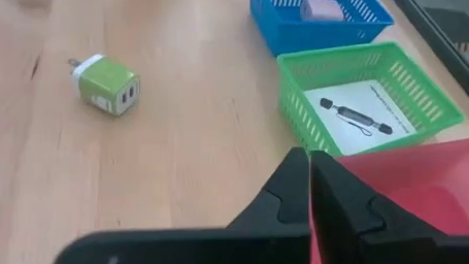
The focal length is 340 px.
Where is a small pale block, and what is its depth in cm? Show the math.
Location: (321, 9)
Edges: (301, 8), (340, 9)
Span in the image = √((340 - 301)² + (9 - 8)²) = 39 px
True span ≈ 5.0 cm
Distance = focal length · true span / span in the image = 340 · 5.0 / 39 = 43.6 cm
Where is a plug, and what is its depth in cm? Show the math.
Location: (105, 83)
Edges: (91, 103), (112, 61)
Span in the image = √((112 - 91)² + (103 - 61)²) = 47 px
True span ≈ 3.7 cm
Distance = focal length · true span / span in the image = 340 · 3.7 / 47 = 26.8 cm
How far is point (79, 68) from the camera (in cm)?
25.5
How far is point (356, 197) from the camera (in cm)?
7.3
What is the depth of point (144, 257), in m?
0.04
